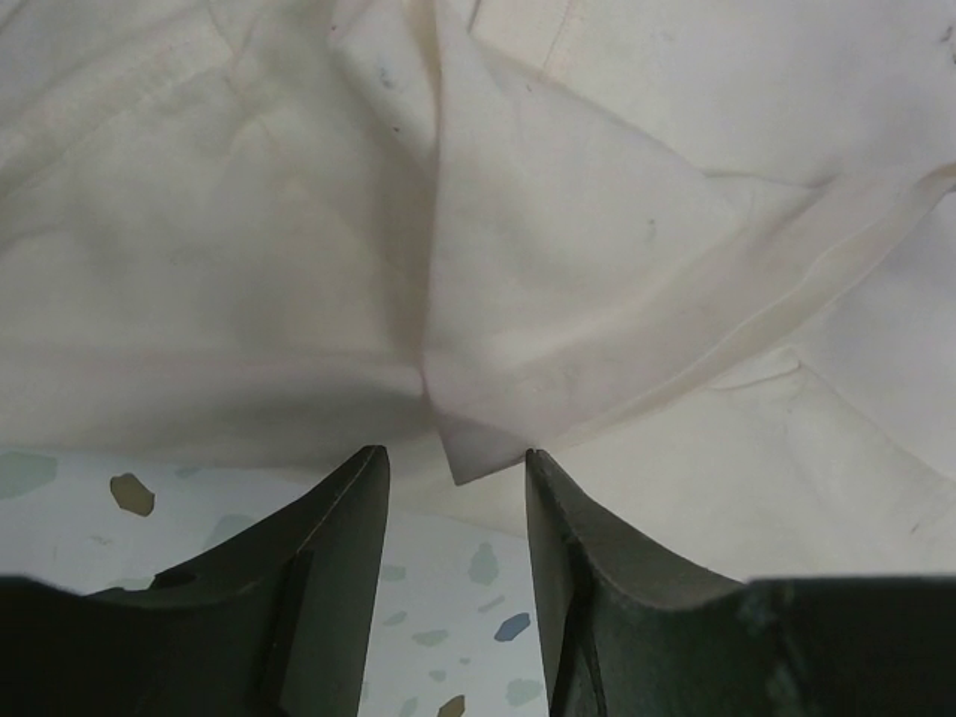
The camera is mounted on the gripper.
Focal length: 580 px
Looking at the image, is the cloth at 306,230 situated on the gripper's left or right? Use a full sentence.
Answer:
To bring the tool in line with the cloth at 306,230, nudge it left.
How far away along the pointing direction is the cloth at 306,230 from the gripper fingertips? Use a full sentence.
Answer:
The cloth at 306,230 lies ahead of the gripper tips, along the gripper axis, by 0.037 meters.
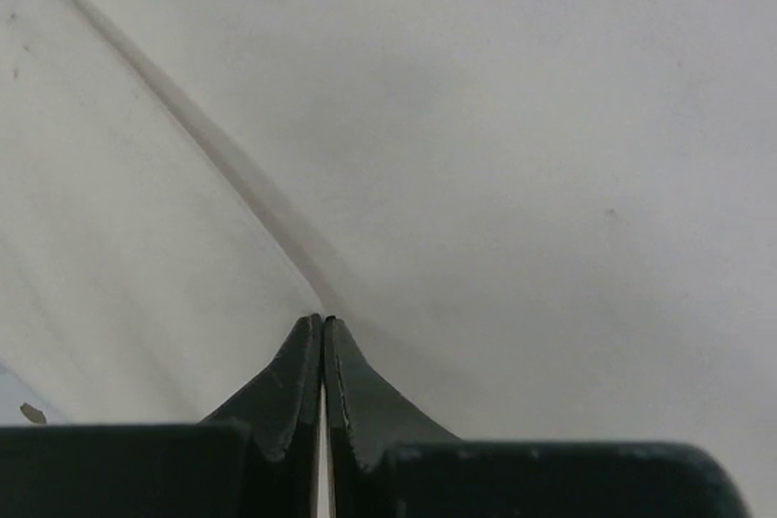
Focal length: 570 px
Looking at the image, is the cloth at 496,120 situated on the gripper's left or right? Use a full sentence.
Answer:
To bring the tool in line with the cloth at 496,120, nudge it right.
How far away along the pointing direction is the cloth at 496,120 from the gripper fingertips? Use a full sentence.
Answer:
The cloth at 496,120 lies ahead of the gripper tips, along the gripper axis, by 0.042 meters.
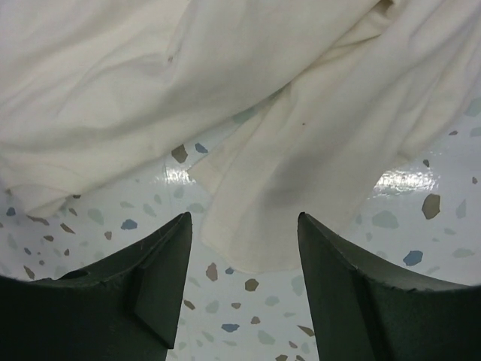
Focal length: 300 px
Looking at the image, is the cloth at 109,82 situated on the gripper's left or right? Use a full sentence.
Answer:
To bring the tool in line with the cloth at 109,82, nudge it left.
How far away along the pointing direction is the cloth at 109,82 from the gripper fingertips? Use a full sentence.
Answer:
The cloth at 109,82 lies ahead of the gripper tips, along the gripper axis, by 0.093 meters.
